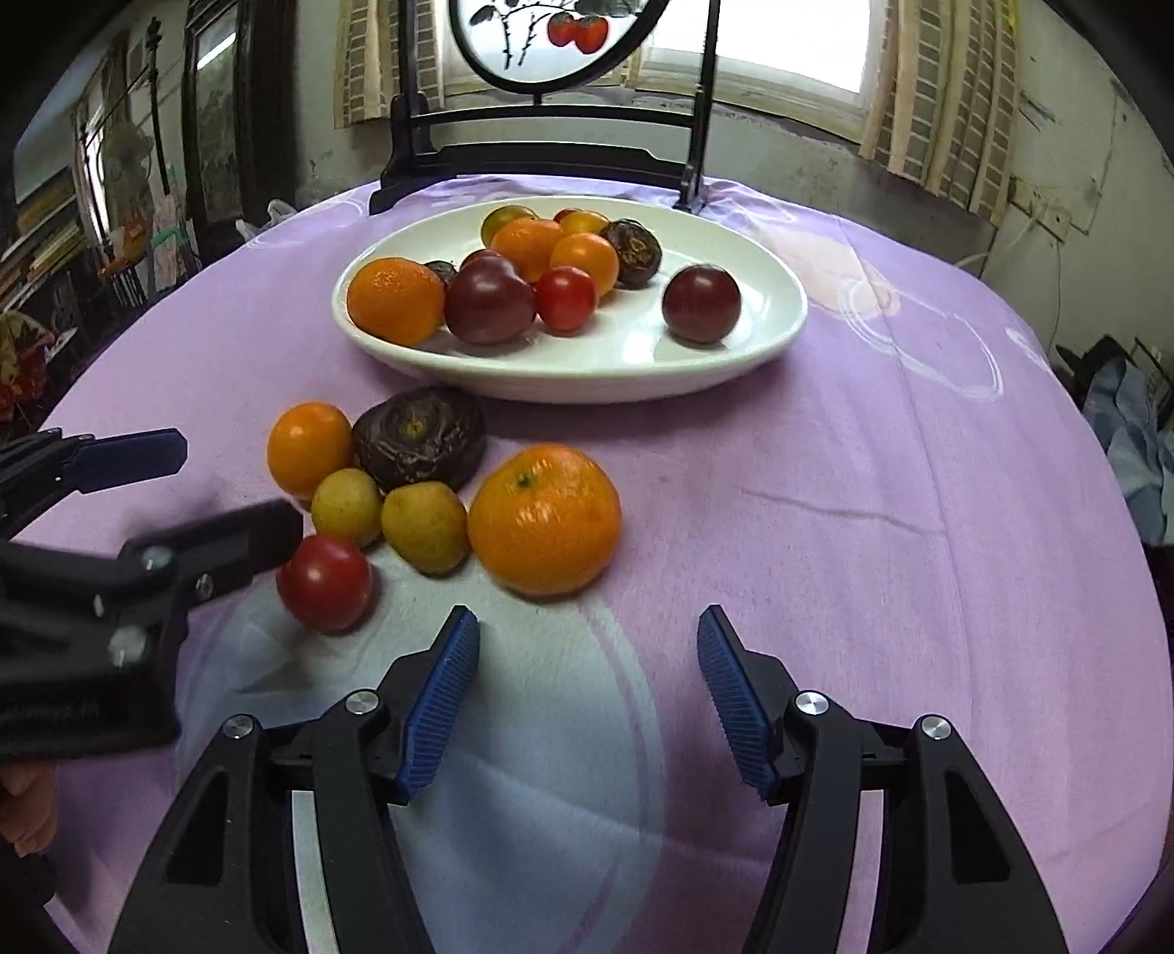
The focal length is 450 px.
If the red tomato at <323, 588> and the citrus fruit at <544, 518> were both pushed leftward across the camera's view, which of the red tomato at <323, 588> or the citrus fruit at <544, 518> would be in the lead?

the red tomato

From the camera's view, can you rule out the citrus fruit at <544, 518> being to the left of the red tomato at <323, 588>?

yes

